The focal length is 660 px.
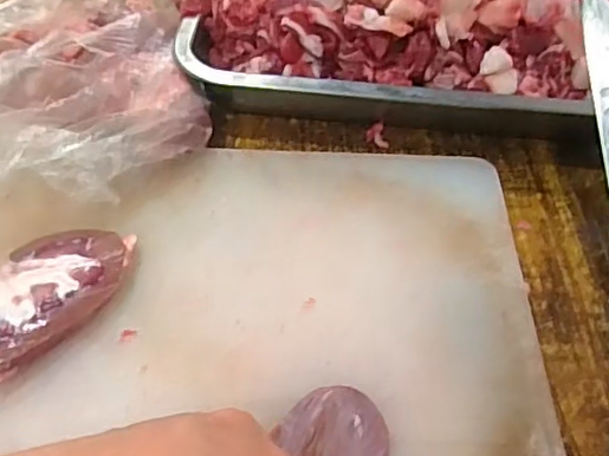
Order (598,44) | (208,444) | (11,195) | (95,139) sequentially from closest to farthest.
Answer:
1. (208,444)
2. (598,44)
3. (95,139)
4. (11,195)

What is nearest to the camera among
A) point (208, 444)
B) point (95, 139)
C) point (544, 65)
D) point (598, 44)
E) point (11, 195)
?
point (208, 444)

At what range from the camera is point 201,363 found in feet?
1.075

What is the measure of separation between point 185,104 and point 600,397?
28.6 cm

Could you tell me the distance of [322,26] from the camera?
0.428 metres

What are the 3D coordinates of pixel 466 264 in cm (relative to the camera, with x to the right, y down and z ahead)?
(9.3, 2.1, 37.0)

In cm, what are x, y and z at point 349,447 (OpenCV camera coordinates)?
(2.1, 9.9, 29.4)

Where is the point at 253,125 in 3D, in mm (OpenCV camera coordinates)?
(-34, -70, 454)

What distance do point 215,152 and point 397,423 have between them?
0.668ft

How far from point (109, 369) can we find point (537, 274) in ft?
0.792

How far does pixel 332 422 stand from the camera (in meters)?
0.301

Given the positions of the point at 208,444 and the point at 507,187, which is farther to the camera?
the point at 507,187

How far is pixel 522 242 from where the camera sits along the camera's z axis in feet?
1.289

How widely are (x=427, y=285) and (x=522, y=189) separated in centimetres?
11.3

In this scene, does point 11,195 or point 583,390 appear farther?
point 11,195

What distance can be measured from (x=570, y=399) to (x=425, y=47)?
236mm

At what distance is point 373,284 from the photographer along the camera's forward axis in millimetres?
359

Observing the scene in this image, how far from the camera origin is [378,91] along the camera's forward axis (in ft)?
1.351

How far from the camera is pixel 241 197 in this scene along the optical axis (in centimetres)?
39.7

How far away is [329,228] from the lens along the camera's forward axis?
1.259 ft

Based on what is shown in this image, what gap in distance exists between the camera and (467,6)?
0.429m

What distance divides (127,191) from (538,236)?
248 millimetres
